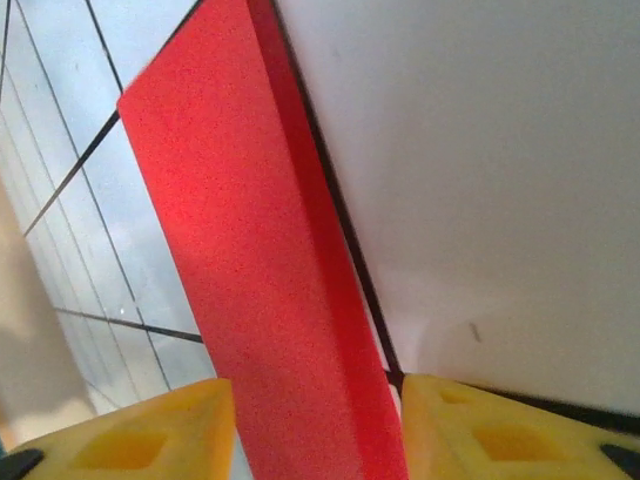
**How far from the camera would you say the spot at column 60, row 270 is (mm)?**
443 millimetres

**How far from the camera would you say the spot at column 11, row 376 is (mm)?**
612 millimetres

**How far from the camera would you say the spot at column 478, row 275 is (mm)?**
81 millimetres

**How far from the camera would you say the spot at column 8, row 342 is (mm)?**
612 millimetres

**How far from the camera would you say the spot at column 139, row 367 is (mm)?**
317 millimetres

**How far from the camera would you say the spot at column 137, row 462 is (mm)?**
73 millimetres

